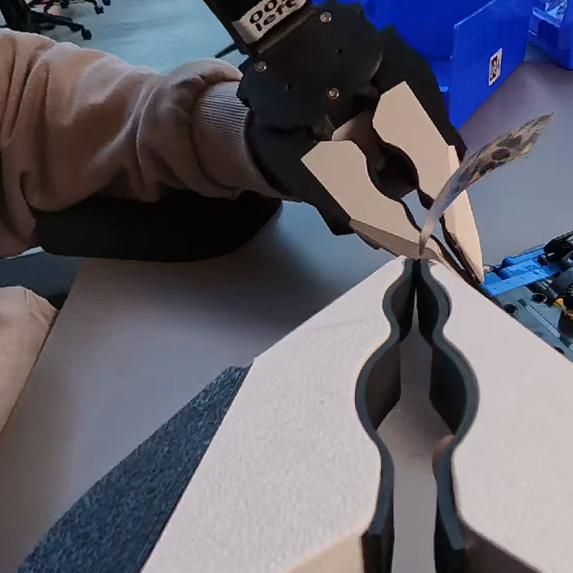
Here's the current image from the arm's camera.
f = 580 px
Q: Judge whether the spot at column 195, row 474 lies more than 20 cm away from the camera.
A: no
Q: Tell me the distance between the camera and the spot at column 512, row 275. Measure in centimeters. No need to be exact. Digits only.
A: 28
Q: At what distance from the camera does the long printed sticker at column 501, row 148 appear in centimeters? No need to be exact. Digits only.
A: 18
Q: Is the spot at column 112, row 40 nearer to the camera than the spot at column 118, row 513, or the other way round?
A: spot at column 118, row 513
